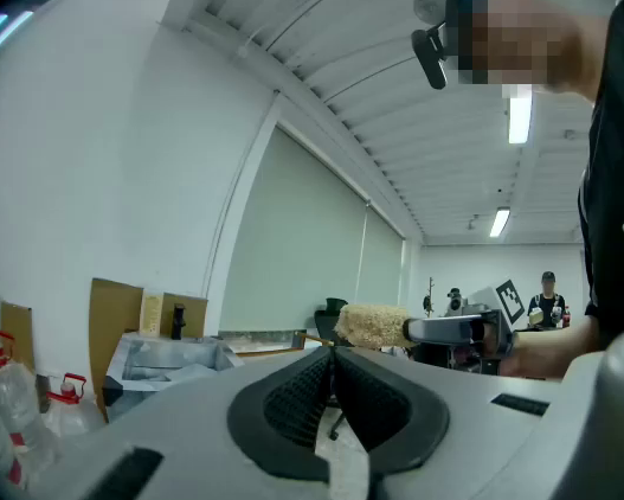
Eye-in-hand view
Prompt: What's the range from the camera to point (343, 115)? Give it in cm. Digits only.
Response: 164.3

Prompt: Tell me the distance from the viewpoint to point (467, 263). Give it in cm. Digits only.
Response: 311.8

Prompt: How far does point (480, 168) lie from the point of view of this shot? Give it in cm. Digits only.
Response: 159.6

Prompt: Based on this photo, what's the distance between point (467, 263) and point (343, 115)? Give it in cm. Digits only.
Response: 383.3

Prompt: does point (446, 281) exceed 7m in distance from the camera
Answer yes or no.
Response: no

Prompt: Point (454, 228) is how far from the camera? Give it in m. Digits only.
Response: 3.110

